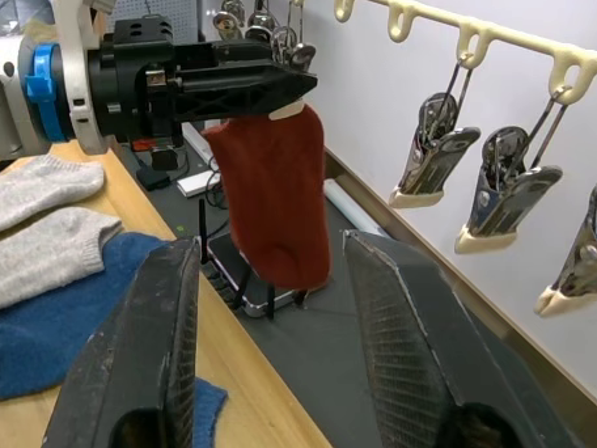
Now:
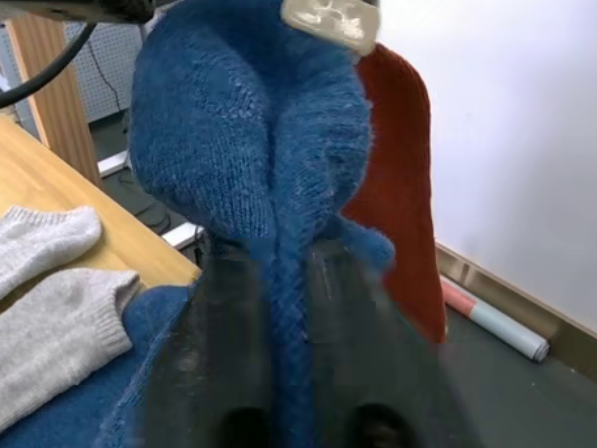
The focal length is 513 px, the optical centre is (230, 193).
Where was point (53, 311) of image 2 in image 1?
[57, 235]
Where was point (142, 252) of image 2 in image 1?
[129, 204]
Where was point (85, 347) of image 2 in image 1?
[73, 263]
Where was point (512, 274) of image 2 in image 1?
[477, 277]
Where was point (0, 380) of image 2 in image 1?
[14, 273]
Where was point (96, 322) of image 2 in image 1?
[83, 248]
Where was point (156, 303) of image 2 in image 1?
[127, 243]
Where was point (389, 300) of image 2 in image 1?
on the gripper
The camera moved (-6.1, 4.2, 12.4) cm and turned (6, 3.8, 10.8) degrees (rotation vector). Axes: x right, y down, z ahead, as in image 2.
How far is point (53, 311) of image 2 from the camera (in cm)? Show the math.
Match in image 1: (57, 235)
Lens distortion: small
With the camera's turn undone = (57, 235) rotated by (-6, -3.8, -10.8) degrees = (32, 328)
Shift in x = 32 - 53 = -21 px
Pixels from centre = 32 - 230 = -198 px
Depth = (focal length · move right - pixels from centre · move ahead) / shift = (513 · (-6.1) - (-198) · 12.4) / (-21) = (-3129.3 - (-2455.2)) / (-21) = -674.1 / (-21) = 32.1 cm
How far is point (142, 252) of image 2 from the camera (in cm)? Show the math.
Match in image 1: (129, 204)
Lens distortion: small
With the camera's turn undone = (129, 204) rotated by (-6, -3.8, -10.8) degrees = (101, 281)
Shift in x = 101 - 142 = -41 px
Pixels from centre = 101 - 230 = -129 px
Depth = (focal length · move right - pixels from centre · move ahead) / shift = (513 · (-6.1) - (-129) · 12.4) / (-41) = (-3129.3 - (-1599.6)) / (-41) = -1529.7 / (-41) = 37.3 cm
